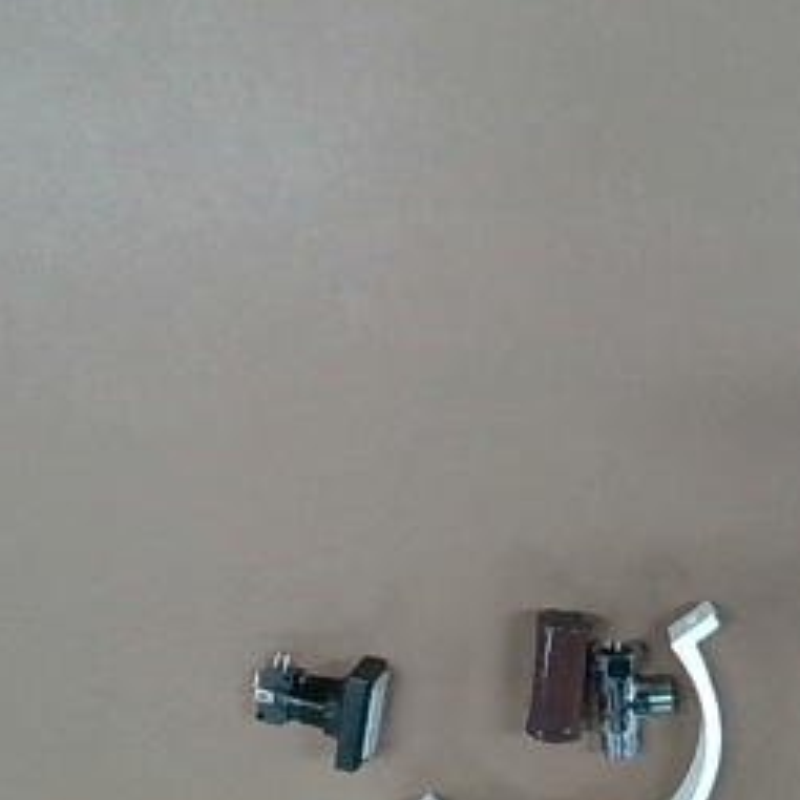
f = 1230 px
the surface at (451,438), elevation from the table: 0.000 m
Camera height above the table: 0.594 m
